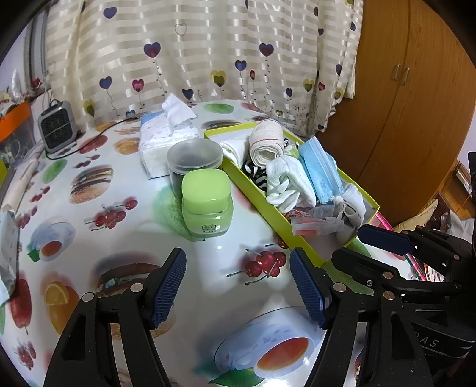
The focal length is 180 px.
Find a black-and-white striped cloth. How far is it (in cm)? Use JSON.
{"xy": [256, 174], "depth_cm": 23.6}
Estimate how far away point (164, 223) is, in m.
0.209
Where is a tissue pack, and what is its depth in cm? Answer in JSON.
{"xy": [157, 137], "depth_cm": 22.4}
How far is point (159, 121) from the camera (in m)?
0.250
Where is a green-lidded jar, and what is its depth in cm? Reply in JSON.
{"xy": [207, 203], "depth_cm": 16.3}
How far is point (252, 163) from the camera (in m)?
0.245
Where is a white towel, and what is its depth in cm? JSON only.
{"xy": [290, 188], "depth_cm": 20.0}
